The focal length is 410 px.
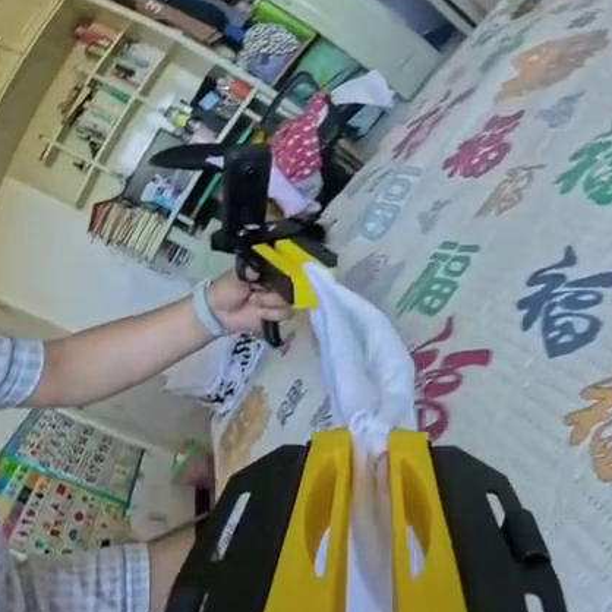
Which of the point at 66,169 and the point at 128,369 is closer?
the point at 128,369

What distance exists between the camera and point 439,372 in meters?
0.30

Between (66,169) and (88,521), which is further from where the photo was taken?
(66,169)

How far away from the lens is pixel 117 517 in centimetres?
152.5

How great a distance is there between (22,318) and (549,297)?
306.0cm

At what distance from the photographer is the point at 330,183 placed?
4.376 feet

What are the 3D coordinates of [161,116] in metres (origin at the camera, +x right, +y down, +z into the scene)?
(-0.860, -1.162, 2.365)

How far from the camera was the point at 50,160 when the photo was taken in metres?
2.35

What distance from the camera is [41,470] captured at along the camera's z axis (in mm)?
1526

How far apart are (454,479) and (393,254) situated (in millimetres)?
432

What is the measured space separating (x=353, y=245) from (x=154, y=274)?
7.440ft

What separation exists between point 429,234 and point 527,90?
24.3cm

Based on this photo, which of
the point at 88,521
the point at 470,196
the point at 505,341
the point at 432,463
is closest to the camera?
the point at 432,463

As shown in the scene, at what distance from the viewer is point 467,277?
13.29 inches

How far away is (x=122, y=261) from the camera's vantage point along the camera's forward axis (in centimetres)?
259.5

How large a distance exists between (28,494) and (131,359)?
1.43 meters

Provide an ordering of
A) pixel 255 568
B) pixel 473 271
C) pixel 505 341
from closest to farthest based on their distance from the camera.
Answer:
pixel 255 568 → pixel 505 341 → pixel 473 271

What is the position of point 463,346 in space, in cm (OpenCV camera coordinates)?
(11.6, 2.6, 29.1)

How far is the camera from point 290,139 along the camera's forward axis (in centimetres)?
120.2

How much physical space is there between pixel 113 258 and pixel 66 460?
1.35m

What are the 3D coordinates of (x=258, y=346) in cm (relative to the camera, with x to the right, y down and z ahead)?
(-9.0, 7.3, 78.1)

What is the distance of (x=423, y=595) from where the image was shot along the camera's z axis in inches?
2.23

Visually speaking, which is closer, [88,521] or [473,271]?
[473,271]
